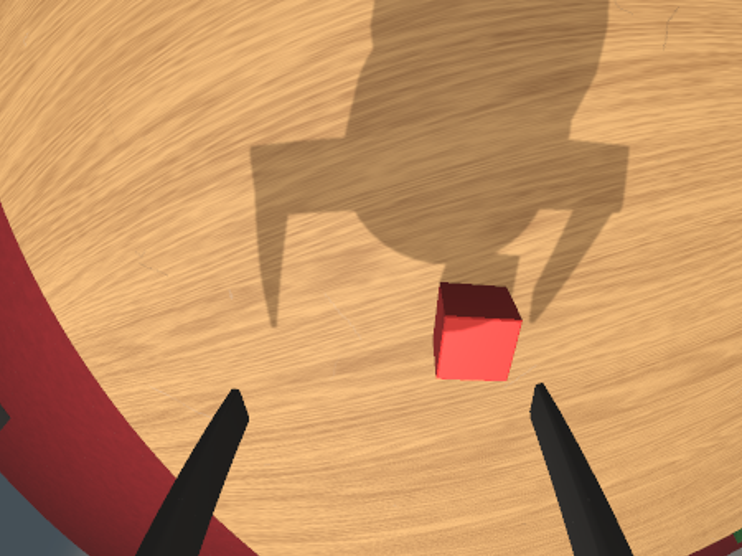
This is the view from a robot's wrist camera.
### How far forward until the jaws are level with the block? [inches] Just the number.
0.4

### The block is on the left or the right of the end effector?
right

### Where does pixel (718, 99) sit relative to the end effector, in its frame, along all three axes? [inches] Just the number. Use signs: + is right and up and forward.
[5.5, 4.6, 1.4]

### In tool terms, how much left/right and up/down until the tool tip points at pixel (591, 332)? [inches] Just the number. Count right and up as positive.
[3.6, 0.2]

### Shift the hand to face pixel (401, 80): how much over and up or down? [inches] Just the number. Positive means right and up.
[0.2, 4.2]

### Checking: how far is pixel (401, 80) from my camera right now? [inches] Just the number.
4.8

### How far past the fingertips, in the pointing direction, is pixel (591, 332)? [inches] Just the number.
1.4

